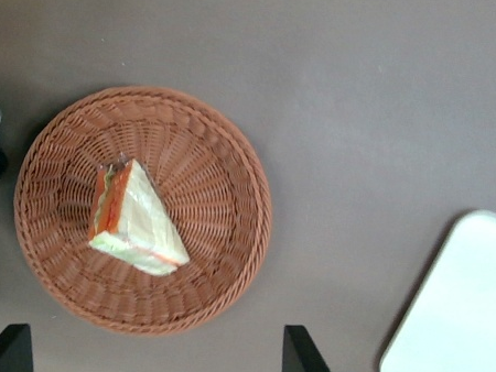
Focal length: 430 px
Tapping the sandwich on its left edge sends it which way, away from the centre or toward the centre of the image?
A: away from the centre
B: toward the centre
B

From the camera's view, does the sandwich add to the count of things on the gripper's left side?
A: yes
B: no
A

